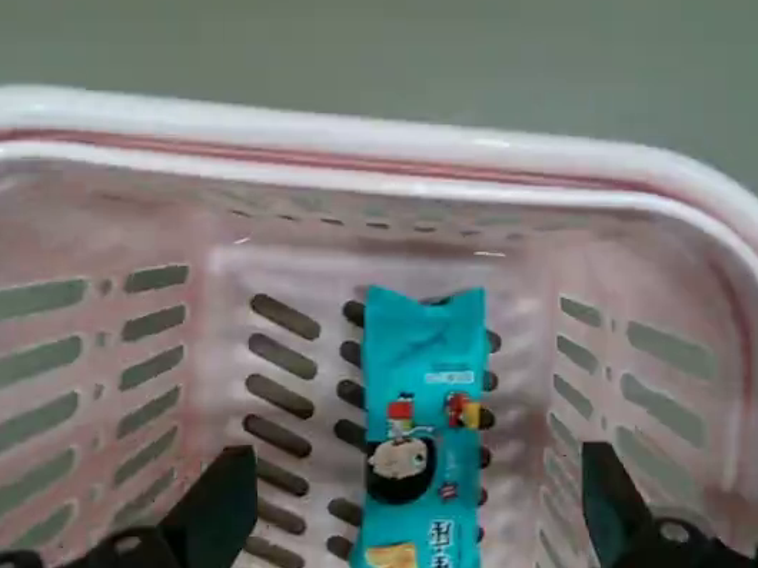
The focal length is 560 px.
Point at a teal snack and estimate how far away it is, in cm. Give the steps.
Pixel: (425, 351)
Edge pixels: (367, 437), (480, 442)
Size in the image = sqrt((480 - 367)**2 + (442 - 437)**2) = 113 px
Real size ~ 4.5 cm
Distance = focal length * real size / size in the image = 560 * 4.5 / 113 = 22.3 cm
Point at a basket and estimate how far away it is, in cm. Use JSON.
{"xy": [186, 246], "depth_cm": 21.8}
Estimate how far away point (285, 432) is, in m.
0.250
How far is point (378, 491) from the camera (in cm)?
21.7
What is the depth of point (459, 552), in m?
0.223
